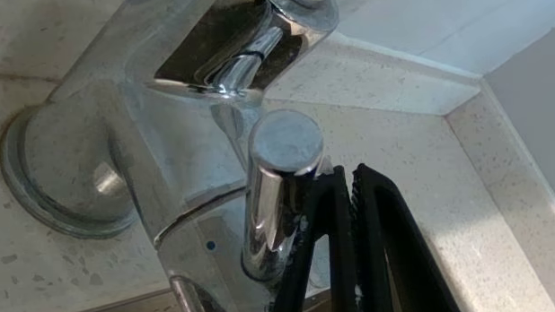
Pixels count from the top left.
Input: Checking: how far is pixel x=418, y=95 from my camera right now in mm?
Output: 510
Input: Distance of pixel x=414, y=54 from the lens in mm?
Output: 446
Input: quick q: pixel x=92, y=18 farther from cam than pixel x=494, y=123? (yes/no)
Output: no
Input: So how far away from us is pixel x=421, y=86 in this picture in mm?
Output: 501
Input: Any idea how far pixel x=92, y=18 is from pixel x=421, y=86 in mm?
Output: 319
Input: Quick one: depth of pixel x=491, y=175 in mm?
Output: 539
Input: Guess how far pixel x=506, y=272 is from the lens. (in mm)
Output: 499
